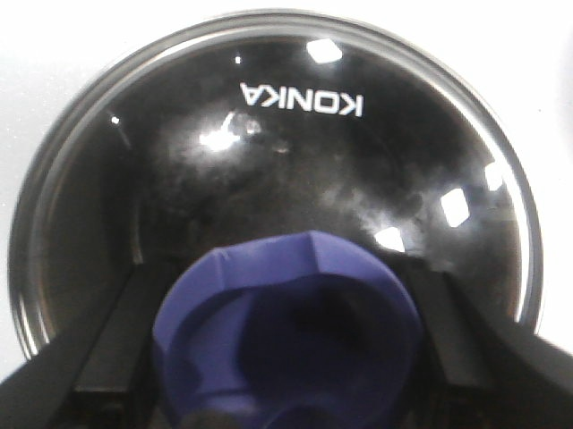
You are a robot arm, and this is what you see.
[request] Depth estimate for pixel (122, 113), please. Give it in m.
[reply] ~0.151 m
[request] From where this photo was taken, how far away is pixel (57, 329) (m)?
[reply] ~0.139 m
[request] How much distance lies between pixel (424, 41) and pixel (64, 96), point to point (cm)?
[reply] ~18.5 cm
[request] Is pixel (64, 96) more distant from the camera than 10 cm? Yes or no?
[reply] Yes
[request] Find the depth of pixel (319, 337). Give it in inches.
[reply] ~3.6 in
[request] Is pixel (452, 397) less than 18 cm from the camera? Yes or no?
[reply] Yes
